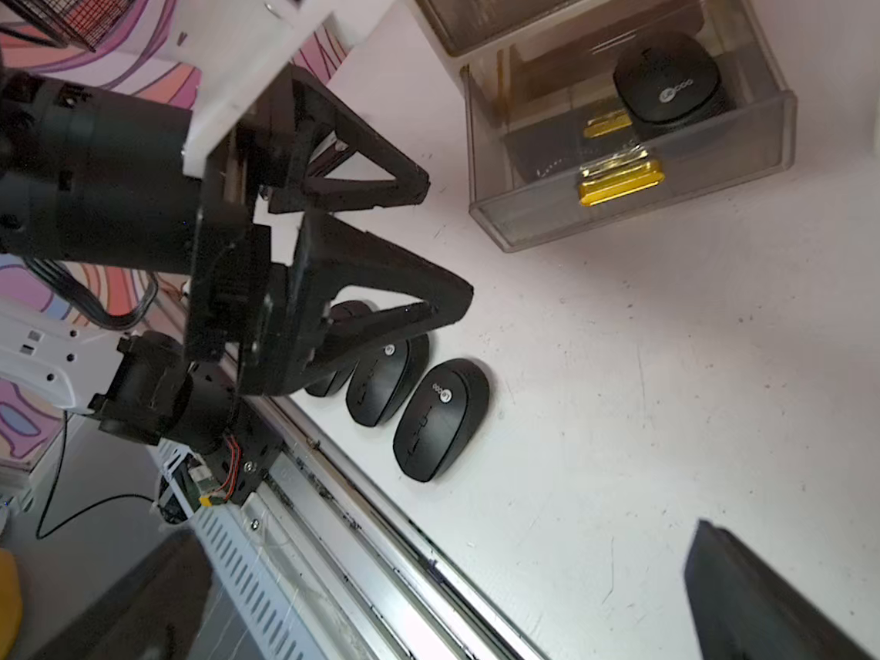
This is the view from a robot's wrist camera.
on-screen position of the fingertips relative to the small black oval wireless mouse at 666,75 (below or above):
below
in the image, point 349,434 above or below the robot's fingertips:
above
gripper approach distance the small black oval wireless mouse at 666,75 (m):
0.308
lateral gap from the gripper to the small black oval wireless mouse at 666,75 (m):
right 0.142
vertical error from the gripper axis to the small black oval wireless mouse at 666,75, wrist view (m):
up 0.036
